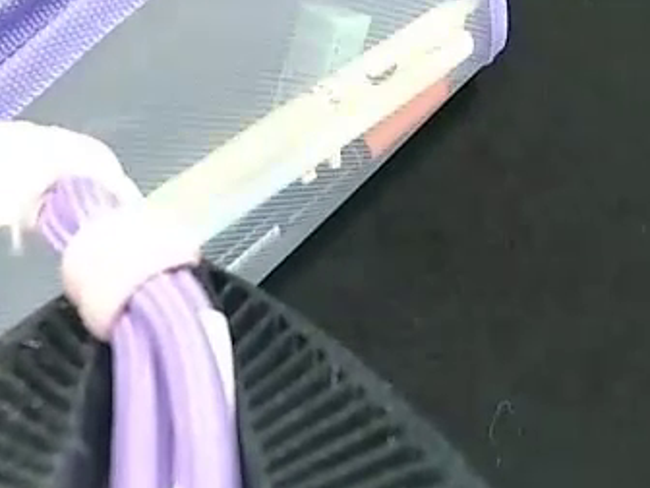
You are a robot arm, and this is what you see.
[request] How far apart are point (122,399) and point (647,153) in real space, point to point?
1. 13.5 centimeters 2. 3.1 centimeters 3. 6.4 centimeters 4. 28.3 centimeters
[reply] 4
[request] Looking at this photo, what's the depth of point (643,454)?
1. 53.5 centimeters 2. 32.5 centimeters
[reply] 2
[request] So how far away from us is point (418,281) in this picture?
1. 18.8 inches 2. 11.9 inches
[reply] 2
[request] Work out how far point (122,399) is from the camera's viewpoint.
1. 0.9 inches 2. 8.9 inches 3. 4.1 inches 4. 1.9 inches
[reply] 3
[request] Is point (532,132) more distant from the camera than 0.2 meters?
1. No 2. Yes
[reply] 2
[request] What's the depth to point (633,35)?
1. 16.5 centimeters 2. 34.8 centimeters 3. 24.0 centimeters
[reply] 2
